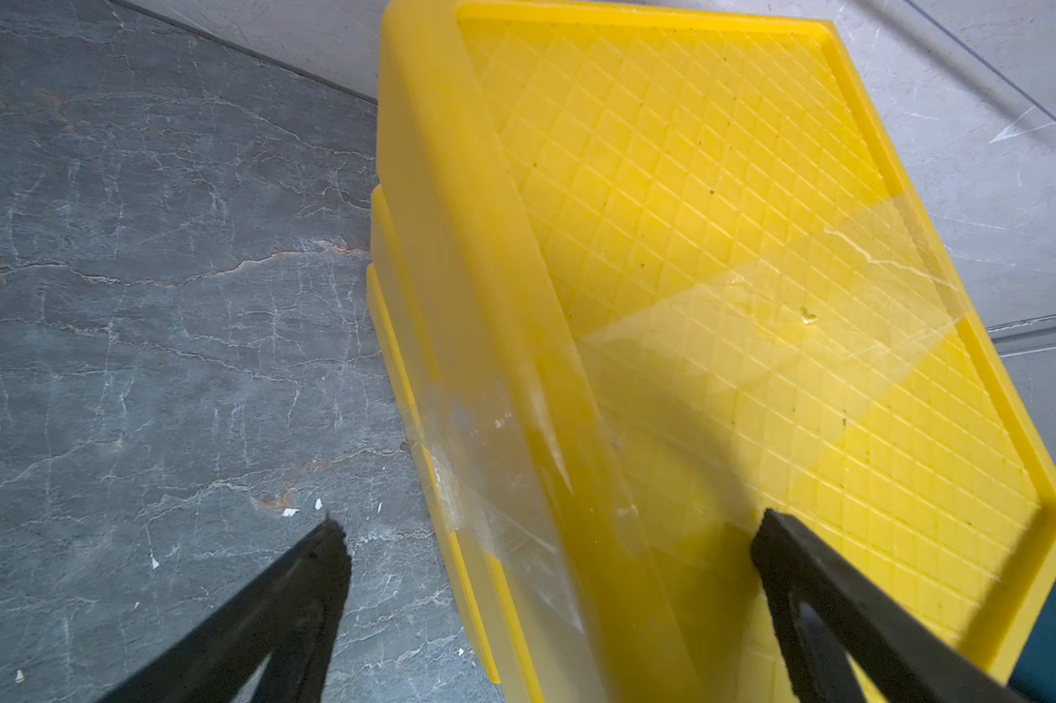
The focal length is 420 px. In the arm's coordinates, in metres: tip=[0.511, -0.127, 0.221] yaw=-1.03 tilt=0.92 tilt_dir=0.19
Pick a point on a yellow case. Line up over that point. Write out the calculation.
Yellow case: pixel (680, 330)
Spot straight below the gripper: (555, 547)
Gap right in the picture ≈ 0.025 m
Gap up in the picture ≈ 0.046 m
Picture right, in the arm's axes = (cos(yaw), sin(yaw)) = (cos(-1.03), sin(-1.03)) = (0.515, -0.857)
Picture up, in the arm's axes = (-sin(yaw), cos(yaw)) = (0.857, 0.515)
Move = gap right × picture right + gap up × picture up = 0.025 × (0.515, -0.857) + 0.046 × (0.857, 0.515) = (0.052, 0.002) m
Goal = tip + move = (0.511, -0.127) + (0.052, 0.002) = (0.563, -0.125) m
Distance to move = √(0.052² + 0.002²) = 0.052 m
Lined up before moving (within 0.02 m)? 0.052 ≥ 0.02, so no
